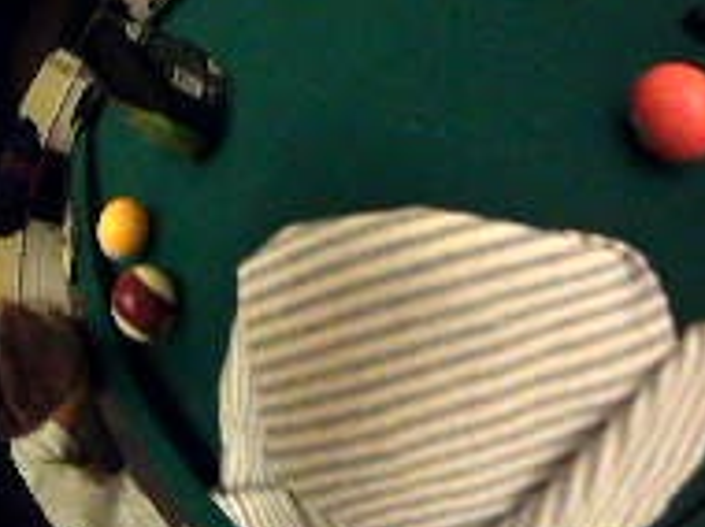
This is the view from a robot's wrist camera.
<question>For this image, determine the depth of the surface at (372,220). Give it in millimetres.</question>
<answer>138 mm.</answer>
<question>So how far away from us is the surface at (443,417) in this picture, in millimetres?</question>
<answer>113 mm.</answer>
<question>Would the surface at (417,276) be more than 94 mm from the camera in this shot?</question>
<answer>Yes.</answer>
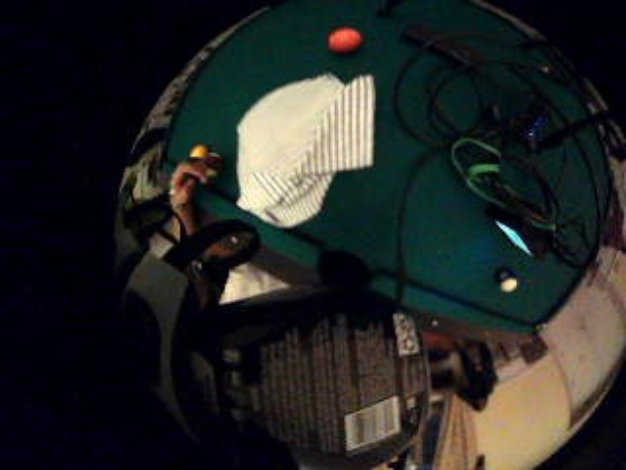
<question>For this image, determine the depth of the surface at (405,243). Give it in millimetres.</question>
<answer>311 mm.</answer>
<question>So how far away from us is the surface at (345,235) in this picture, in millimetres?</question>
<answer>335 mm.</answer>
